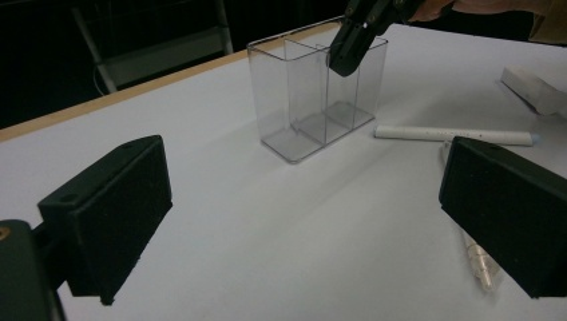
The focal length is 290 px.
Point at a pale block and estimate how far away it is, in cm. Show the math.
Location: (534, 91)
Edge pixels: (528, 104), (542, 80)
Apparent span = sqrt((542 - 528)^2 + (104 - 80)^2) = 28 px
Real span ≈ 2.9 cm
Depth = focal length * real span / apparent span = 290 * 2.9 / 28 = 30.0 cm
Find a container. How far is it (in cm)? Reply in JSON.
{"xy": [314, 94], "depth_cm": 24.8}
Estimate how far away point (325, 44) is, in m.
0.310
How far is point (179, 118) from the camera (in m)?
0.377
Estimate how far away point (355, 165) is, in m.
0.273
